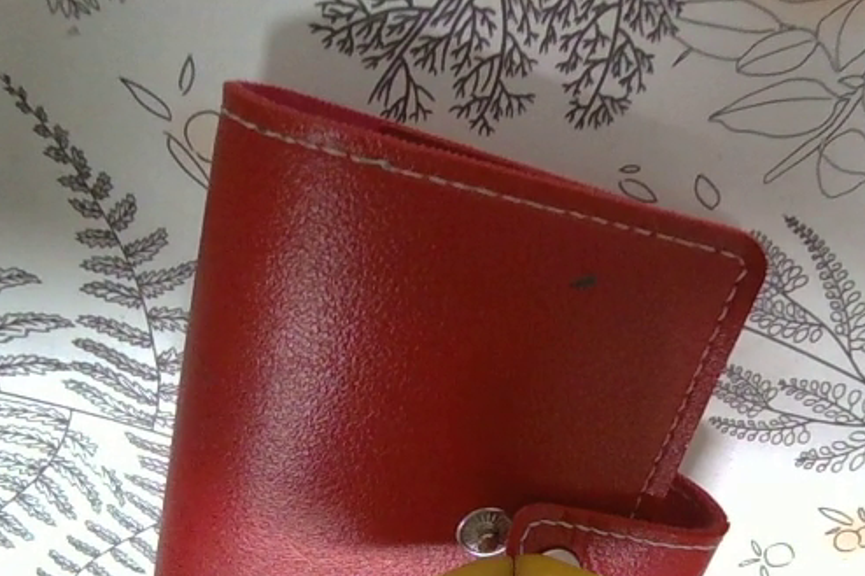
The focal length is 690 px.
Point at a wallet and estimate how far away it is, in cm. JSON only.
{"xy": [457, 351], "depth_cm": 8.8}
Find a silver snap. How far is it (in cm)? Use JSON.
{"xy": [485, 529], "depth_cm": 9.9}
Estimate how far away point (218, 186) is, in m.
0.084
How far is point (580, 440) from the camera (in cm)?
9.6
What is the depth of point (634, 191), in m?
0.101
